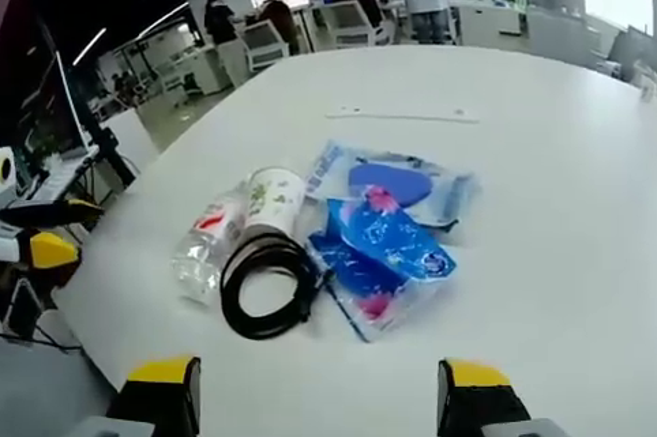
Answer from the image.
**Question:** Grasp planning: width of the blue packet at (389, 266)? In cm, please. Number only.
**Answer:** 10.3

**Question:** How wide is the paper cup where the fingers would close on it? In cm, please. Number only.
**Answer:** 6.2

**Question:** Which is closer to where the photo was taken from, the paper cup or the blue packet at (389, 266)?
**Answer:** blue packet

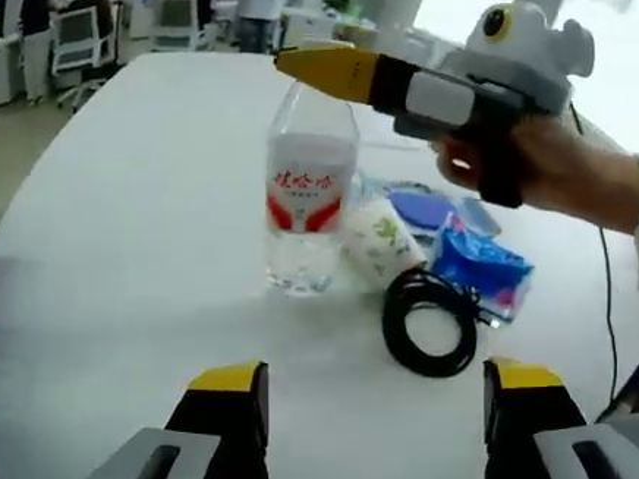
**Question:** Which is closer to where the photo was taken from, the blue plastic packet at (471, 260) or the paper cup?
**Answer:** paper cup

